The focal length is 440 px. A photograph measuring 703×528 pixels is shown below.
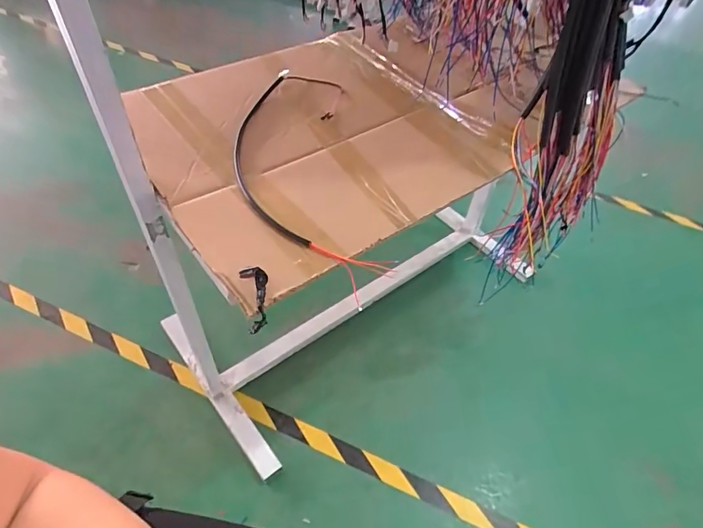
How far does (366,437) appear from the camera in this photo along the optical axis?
996 mm

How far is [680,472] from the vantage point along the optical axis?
973mm

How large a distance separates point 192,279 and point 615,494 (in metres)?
1.06

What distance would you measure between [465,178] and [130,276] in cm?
96.5

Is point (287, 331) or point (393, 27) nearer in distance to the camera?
point (393, 27)

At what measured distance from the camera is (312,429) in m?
1.00

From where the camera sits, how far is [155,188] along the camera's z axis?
0.58 meters

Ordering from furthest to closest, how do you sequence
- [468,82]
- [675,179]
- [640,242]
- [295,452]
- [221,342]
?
[675,179], [640,242], [221,342], [295,452], [468,82]

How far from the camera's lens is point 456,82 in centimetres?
80.6

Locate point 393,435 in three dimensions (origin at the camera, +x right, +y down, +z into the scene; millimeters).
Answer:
(94, 387, 998)

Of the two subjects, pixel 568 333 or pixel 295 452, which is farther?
pixel 568 333

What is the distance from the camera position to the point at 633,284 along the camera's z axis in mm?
1144

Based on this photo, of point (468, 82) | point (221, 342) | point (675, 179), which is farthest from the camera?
point (675, 179)

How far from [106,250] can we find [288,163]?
868mm

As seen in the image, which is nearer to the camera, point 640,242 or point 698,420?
point 698,420

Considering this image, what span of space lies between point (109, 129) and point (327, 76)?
0.39 meters

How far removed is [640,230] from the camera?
4.385 ft

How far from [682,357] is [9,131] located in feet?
7.18

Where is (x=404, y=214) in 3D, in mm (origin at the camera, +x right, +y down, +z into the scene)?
(70, -66, 585)

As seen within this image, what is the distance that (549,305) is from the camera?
1.12 meters

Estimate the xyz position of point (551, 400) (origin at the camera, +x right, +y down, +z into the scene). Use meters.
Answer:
(0.489, 0.334, 1.081)

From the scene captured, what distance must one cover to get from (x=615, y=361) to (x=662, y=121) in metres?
0.94

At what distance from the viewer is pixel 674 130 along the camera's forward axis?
4.967ft
